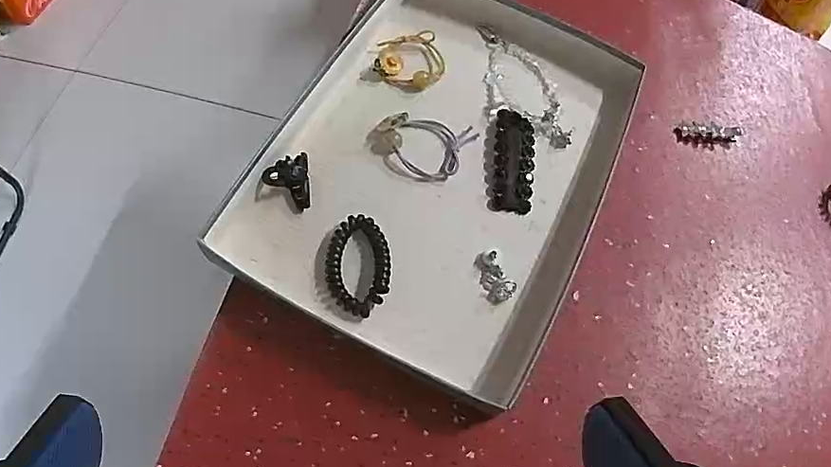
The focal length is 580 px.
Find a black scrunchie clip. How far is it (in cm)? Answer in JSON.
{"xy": [352, 224], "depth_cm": 37.3}
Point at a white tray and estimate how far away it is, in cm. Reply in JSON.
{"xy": [437, 323], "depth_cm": 35.4}
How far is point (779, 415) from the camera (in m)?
0.312
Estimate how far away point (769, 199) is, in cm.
38.3
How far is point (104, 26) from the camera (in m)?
1.254
